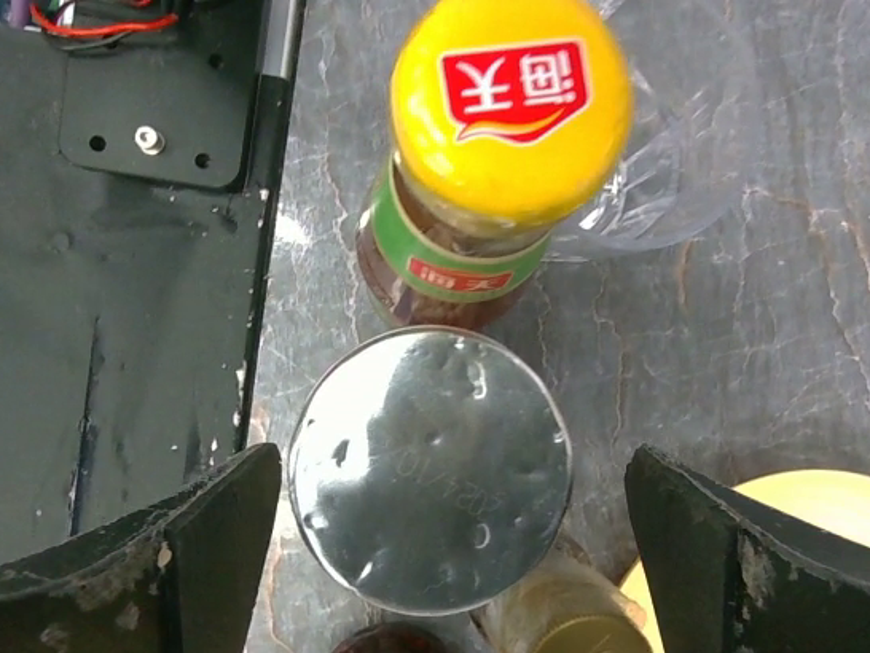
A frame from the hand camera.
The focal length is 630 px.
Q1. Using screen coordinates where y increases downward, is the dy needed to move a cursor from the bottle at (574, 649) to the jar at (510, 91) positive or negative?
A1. Negative

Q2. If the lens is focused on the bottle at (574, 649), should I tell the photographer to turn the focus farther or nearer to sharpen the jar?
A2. Nearer

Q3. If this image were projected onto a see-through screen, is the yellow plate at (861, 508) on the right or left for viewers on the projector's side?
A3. Right

